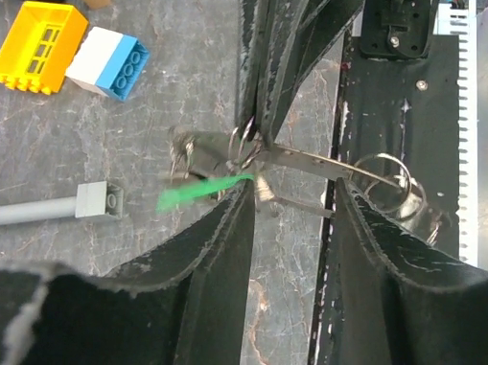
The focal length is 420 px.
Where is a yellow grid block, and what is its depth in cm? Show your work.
Location: (42, 41)
Endpoints: (20, 89), (61, 4)
Apparent span = √((61 − 20)² + (89 − 4)²) = 94 px
Real span ≈ 10.6 cm
Distance from the camera = focal length × real span / apparent span = 420 × 10.6 / 94 = 47.4 cm
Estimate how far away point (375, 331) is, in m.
0.07
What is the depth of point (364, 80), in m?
0.42
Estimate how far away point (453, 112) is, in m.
0.40
